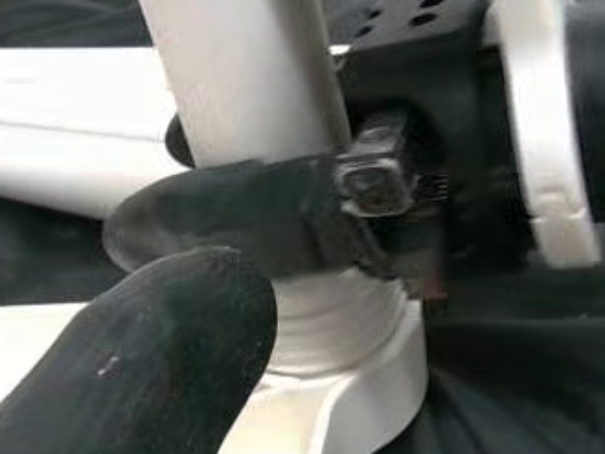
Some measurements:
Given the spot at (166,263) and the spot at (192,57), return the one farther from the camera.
The spot at (192,57)
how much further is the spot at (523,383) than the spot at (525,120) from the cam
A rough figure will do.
8 cm
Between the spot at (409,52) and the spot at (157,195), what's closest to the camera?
The spot at (409,52)
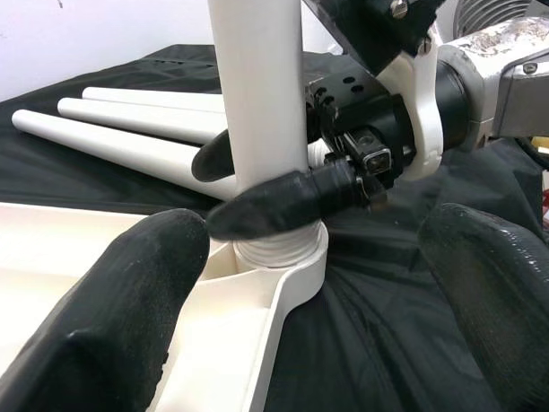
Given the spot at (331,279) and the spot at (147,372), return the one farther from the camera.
The spot at (331,279)
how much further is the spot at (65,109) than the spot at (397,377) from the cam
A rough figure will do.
31 cm
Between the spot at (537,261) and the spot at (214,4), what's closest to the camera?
The spot at (537,261)
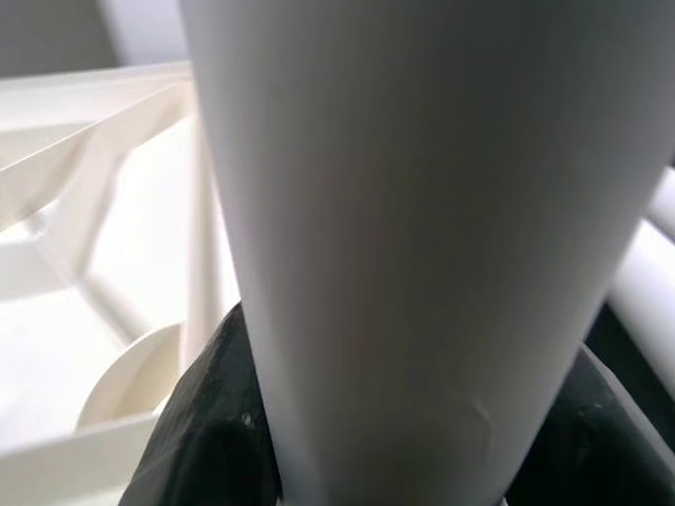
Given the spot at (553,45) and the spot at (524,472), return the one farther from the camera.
The spot at (524,472)
